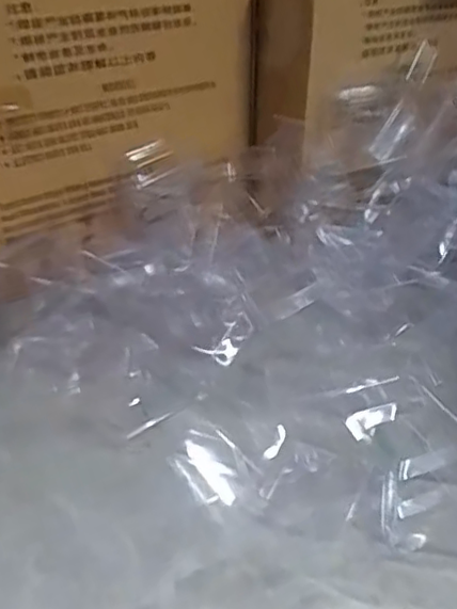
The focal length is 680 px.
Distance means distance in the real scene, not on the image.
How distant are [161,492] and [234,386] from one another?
0.104 m

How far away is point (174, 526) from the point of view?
16.92 inches

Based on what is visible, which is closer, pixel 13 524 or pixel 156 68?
pixel 13 524

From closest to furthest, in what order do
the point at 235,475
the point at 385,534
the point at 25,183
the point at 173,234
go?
the point at 385,534, the point at 235,475, the point at 25,183, the point at 173,234

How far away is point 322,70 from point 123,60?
18.0cm

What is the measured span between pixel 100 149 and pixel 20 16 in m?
0.126

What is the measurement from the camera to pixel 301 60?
2.057ft

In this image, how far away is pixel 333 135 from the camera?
0.670 m

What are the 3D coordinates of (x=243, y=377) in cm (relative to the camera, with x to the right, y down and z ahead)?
(1.3, 5.6, 52.6)

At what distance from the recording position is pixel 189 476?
1.510 feet

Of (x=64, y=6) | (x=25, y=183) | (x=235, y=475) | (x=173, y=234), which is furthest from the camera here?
(x=173, y=234)

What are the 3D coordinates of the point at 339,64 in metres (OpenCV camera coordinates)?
(0.105, -0.226, 0.632)

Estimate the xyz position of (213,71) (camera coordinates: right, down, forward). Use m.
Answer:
(-0.013, -0.216, 0.636)

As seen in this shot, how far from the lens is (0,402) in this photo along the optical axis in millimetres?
510

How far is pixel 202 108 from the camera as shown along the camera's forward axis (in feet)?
2.118

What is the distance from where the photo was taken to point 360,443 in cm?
47.0

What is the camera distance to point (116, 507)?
44.1 centimetres

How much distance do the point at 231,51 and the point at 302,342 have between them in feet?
0.939

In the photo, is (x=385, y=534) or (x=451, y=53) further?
(x=451, y=53)

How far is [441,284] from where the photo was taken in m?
0.567

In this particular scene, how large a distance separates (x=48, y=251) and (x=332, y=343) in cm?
26.6

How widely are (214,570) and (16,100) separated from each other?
376mm
